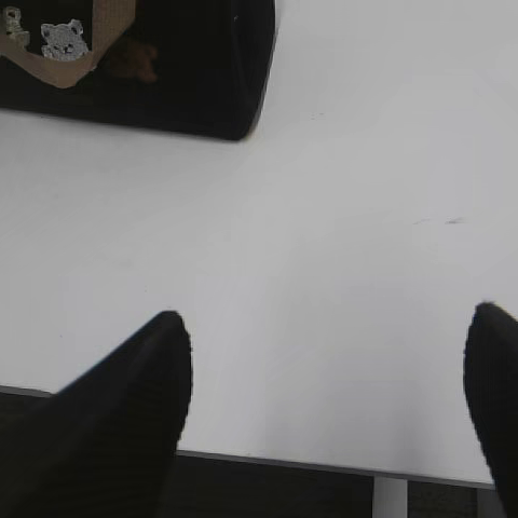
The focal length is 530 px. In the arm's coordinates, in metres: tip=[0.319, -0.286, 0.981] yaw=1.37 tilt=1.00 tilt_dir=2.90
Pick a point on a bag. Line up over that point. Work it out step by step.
Bag: at (195, 77)
Where the gripper would land: (303, 487)
Gap right in the picture ≈ -0.080 m
Gap up in the picture ≈ 0.248 m
Picture right, in the arm's axes = (cos(yaw), sin(yaw)) = (cos(1.37), sin(1.37)) = (0.199, 0.980)
Picture up, in the arm's axes = (-sin(yaw), cos(yaw)) = (-0.980, 0.199)
Move = gap right * picture right + gap up * picture up = -0.080 * (0.199, 0.980) + 0.248 * (-0.980, 0.199) = (-0.259, -0.029) m
Goal = tip + move = (0.319, -0.286) + (-0.259, -0.029) = (0.060, -0.315) m
Distance to move = sqrt((-0.259)^2 + (-0.029)^2) = 0.261 m
Lined up already (within 0.02 m)? 0.261 >= 0.02, so no
